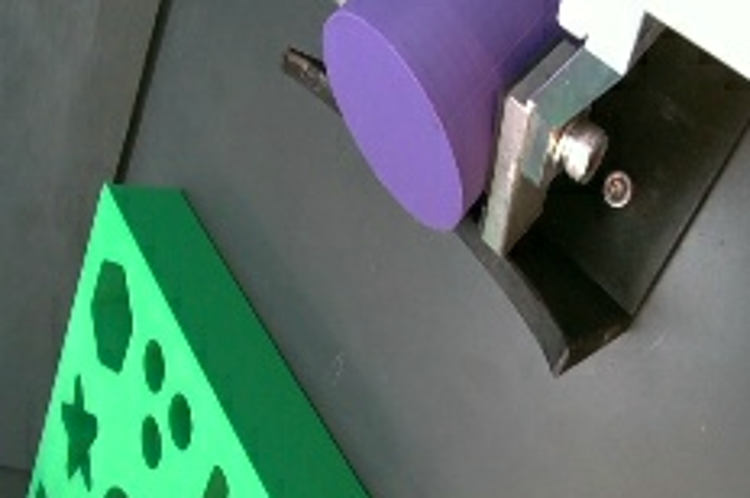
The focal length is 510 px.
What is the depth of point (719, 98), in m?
0.158
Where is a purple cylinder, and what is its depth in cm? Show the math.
Location: (421, 59)
Opposite edges: (341, 9), (503, 90)
Span in pixels = sqrt((503 - 341)**2 + (90 - 9)**2) = 181 px
Real span ~ 4.2 cm
Depth = focal length * real span / span in pixels = 510 * 4.2 / 181 = 11.8 cm
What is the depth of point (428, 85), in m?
0.114
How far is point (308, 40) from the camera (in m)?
0.273
